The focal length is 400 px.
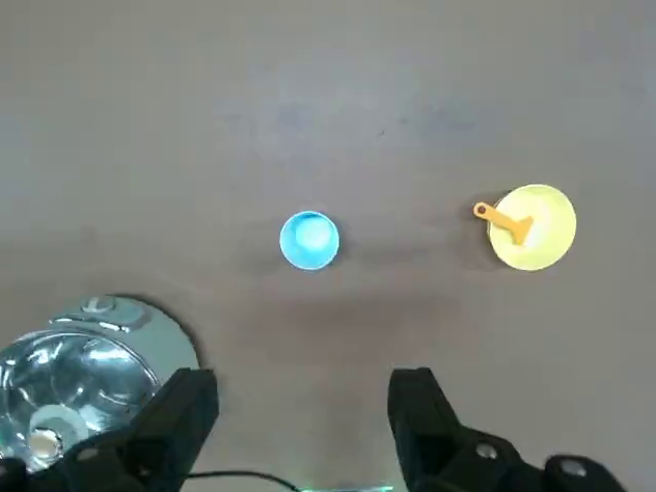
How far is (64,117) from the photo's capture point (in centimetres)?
58.1

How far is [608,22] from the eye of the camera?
1.770 ft

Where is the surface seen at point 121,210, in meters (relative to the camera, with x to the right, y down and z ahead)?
(-0.309, -0.054, 0.603)

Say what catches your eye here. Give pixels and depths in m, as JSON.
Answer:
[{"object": "desk", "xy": [329, 91], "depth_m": 0.564}, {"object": "orange spatula", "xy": [502, 219], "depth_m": 0.554}, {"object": "blue IKEA cup", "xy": [307, 240], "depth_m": 0.592}, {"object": "yellow bowl", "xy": [543, 242], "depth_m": 0.585}]

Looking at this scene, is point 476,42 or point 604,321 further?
point 604,321

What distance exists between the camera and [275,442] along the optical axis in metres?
0.667

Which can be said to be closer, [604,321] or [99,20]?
[99,20]

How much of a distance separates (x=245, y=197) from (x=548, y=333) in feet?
1.679

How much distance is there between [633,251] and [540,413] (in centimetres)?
29.3

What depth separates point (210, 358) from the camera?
64.3 centimetres

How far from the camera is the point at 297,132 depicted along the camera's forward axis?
57.5cm

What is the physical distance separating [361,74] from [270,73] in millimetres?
127

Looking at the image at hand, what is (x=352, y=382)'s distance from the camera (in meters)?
0.643

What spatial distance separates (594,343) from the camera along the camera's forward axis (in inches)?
24.41

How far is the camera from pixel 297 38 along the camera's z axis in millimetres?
553

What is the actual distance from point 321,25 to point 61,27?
0.359m

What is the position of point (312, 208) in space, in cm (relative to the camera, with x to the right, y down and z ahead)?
(-2.2, -5.6, 59.4)
